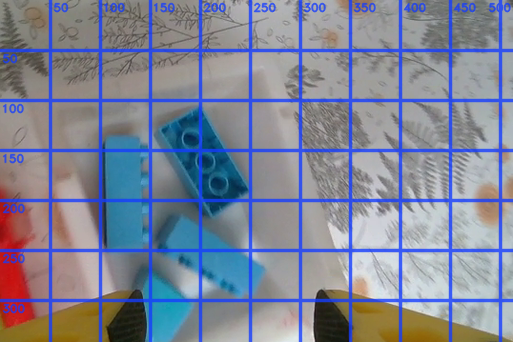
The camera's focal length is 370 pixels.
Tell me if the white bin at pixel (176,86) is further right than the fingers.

no

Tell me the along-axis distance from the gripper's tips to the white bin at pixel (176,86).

around 4.1 inches

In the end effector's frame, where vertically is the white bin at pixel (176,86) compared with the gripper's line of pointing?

1.3 inches up

